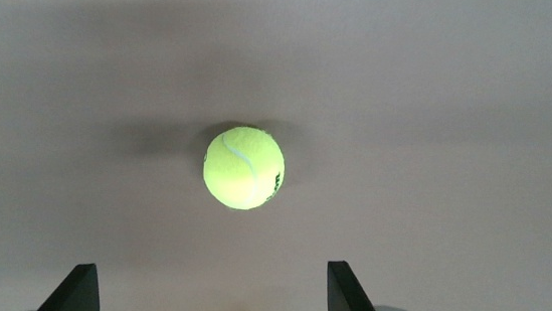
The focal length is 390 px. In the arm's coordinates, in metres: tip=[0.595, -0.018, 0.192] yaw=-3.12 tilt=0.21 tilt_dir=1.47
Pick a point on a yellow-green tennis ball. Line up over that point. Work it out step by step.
Yellow-green tennis ball: at (243, 168)
Going straight down, the gripper lands at: (227, 140)
Offset right in the picture ≈ 0.013 m
Offset up in the picture ≈ -0.016 m
Picture right, in the arm's axes = (cos(yaw), sin(yaw)) = (cos(-3.12), sin(-3.12)) = (-1.000, -0.022)
Picture up, in the arm's axes = (-sin(yaw), cos(yaw)) = (0.022, -1.000)
Move = offset right × picture right + offset up × picture up = 0.013 × (-1.000, -0.022) + (-0.016) × (0.022, -1.000) = (-0.013, 0.016) m
New position = tip + move = (0.595, -0.018) + (-0.013, 0.016) = (0.582, -0.002) m
Length of the move = √((-0.013)² + 0.016²) = 0.021 m
Lined up already (within 0.02 m)? 0.021 ≥ 0.02, so no
